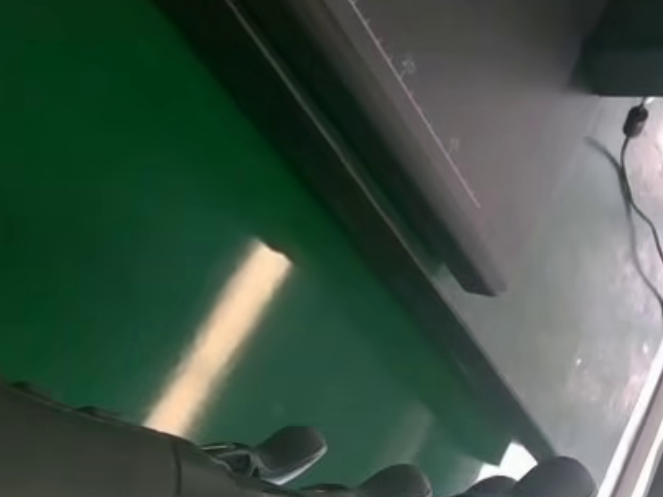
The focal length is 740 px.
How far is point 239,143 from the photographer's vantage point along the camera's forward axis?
33.0 cm

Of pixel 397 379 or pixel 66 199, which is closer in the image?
pixel 66 199

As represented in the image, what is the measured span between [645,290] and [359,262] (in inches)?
9.88

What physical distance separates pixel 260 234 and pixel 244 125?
50mm

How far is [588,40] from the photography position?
0.360m

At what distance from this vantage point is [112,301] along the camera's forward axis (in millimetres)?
303

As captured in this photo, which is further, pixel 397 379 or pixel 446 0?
pixel 397 379

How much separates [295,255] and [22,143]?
0.431ft

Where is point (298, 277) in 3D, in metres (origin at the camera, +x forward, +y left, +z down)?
(0.363, 0.015, 0.014)

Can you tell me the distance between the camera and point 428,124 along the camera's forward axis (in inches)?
11.49

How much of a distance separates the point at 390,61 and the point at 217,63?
77mm

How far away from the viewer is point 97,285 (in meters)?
0.298

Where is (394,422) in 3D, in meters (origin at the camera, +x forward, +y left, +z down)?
(0.423, -0.037, 0.101)

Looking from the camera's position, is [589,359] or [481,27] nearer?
[481,27]

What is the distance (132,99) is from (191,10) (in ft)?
0.135

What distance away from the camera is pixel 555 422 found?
46.0 cm

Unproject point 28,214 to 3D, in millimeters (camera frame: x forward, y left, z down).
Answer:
(278, 108, -12)

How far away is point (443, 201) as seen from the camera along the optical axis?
309mm

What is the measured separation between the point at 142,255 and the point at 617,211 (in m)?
0.310

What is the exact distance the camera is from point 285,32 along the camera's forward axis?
0.263 m

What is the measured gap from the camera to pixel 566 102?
0.355 meters
